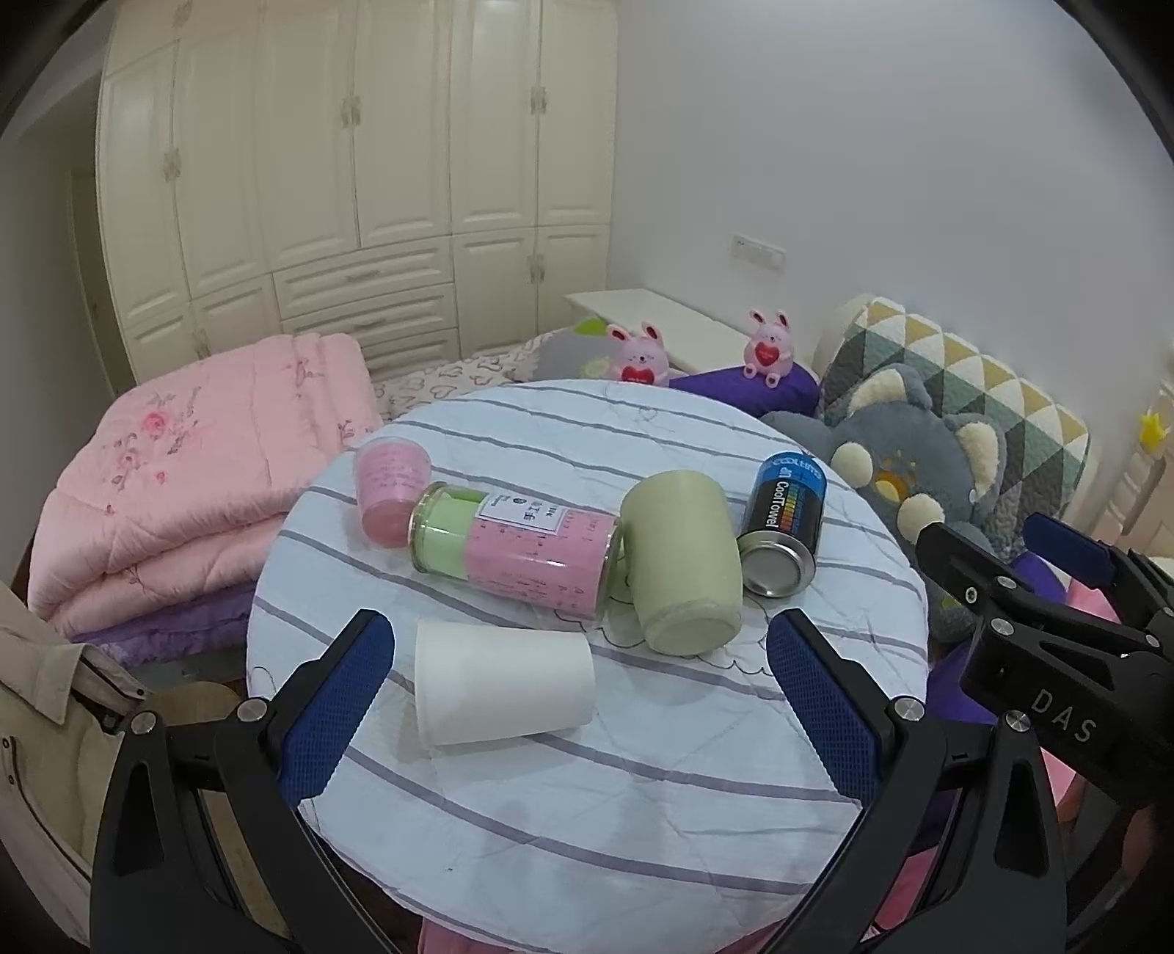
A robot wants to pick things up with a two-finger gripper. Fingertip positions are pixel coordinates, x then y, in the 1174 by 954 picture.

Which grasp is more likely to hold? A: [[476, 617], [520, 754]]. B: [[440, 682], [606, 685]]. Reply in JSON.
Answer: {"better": "A", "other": "finger_hits_object"}

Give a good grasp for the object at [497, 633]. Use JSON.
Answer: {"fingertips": [[496, 624], [497, 754]]}

